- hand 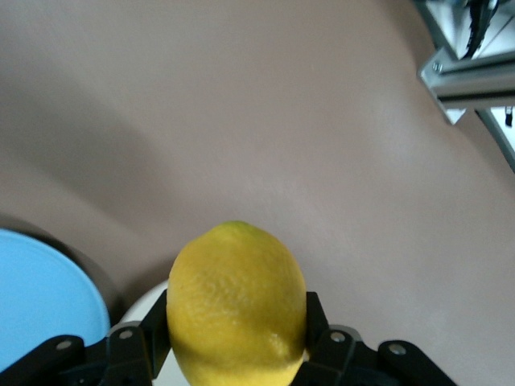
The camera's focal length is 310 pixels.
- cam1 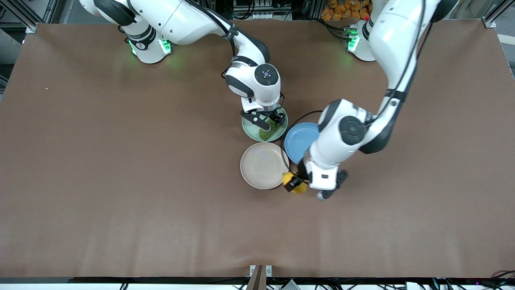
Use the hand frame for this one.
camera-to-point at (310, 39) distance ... 31 centimetres.
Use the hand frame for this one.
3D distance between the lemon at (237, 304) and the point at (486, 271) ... 48 centimetres.
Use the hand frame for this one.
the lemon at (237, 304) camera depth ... 12 centimetres.
